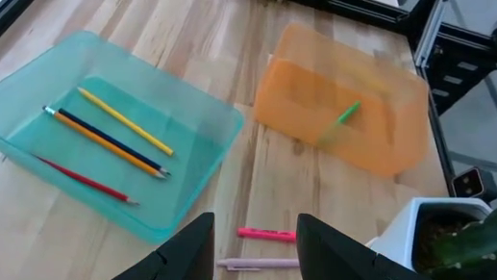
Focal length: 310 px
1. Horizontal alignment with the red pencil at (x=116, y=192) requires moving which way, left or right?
left
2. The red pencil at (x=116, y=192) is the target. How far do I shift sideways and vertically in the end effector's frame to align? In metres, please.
left by 0.151, down by 0.092
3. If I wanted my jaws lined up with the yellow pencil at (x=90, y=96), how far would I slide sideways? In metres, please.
left by 0.211
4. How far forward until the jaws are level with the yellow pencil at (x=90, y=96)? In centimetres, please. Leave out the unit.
34.9
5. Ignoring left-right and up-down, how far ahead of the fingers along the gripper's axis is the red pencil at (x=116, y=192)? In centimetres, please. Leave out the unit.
24.6
